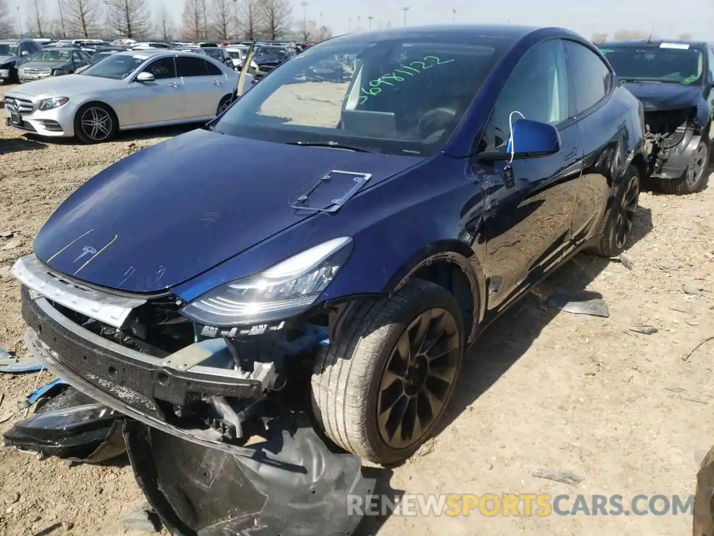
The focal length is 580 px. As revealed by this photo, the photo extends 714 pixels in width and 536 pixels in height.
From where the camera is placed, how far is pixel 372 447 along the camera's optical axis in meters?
2.27

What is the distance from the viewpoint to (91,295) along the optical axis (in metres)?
2.03

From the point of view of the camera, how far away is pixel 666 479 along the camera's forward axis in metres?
2.50

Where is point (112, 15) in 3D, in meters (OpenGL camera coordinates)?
(-32.43, 33.47, -77.38)

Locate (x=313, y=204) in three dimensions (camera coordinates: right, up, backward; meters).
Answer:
(-0.16, 0.24, -2.19)

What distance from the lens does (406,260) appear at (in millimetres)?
2176

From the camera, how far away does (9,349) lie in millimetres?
3361

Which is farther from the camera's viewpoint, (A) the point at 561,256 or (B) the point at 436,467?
(A) the point at 561,256

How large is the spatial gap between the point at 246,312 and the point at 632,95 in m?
4.09

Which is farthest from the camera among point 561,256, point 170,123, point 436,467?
point 170,123

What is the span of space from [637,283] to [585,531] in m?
2.62

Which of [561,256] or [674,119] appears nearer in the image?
[561,256]

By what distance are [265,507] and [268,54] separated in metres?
21.3

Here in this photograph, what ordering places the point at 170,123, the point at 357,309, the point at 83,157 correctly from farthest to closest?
1. the point at 170,123
2. the point at 83,157
3. the point at 357,309

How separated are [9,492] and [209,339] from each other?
3.98ft

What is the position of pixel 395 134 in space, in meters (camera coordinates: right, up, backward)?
(0.18, 0.62, -2.71)

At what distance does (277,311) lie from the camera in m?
1.86

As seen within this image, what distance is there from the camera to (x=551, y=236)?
3.36 m

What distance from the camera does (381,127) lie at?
2773mm

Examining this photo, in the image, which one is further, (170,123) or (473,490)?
(170,123)

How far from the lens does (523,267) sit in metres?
3.13

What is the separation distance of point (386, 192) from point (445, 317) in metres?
0.60

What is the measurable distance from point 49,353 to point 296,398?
997 mm
